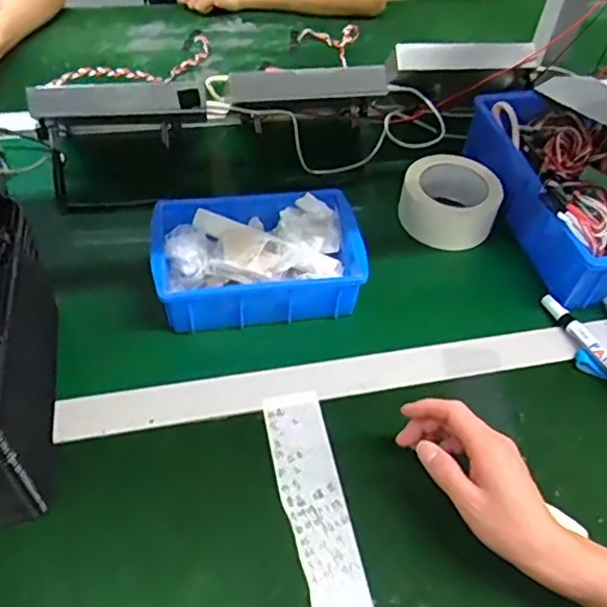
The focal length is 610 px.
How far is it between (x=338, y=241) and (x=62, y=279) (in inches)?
12.07

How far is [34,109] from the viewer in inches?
26.93

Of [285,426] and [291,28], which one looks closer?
[285,426]

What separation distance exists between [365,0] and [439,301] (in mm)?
607

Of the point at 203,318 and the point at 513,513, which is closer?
the point at 513,513

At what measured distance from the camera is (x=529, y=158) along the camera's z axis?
681mm

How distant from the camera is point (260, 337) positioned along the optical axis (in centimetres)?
72.2

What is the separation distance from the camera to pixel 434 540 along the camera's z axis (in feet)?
1.541

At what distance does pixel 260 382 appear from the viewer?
56.8cm

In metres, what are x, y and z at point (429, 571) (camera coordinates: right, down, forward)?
(0.096, 0.203, 0.459)

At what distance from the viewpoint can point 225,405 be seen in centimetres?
55.0

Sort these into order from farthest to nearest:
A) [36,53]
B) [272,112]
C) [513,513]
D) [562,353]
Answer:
[36,53] → [272,112] → [562,353] → [513,513]

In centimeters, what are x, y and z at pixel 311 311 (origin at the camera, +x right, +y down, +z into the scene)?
(0.9, 0.8, 60.2)

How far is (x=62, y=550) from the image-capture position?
1.501 ft

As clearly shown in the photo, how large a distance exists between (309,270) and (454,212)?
18.7 cm

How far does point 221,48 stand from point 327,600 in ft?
2.606

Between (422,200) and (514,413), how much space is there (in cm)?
25.5

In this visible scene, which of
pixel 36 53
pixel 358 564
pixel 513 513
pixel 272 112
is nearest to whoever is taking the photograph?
pixel 513 513

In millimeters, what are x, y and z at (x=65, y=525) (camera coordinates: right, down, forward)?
(-182, 169, 470)

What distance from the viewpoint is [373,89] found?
0.728m

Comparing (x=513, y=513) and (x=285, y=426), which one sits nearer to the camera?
(x=513, y=513)

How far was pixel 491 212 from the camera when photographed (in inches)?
25.92

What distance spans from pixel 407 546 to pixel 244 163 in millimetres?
525
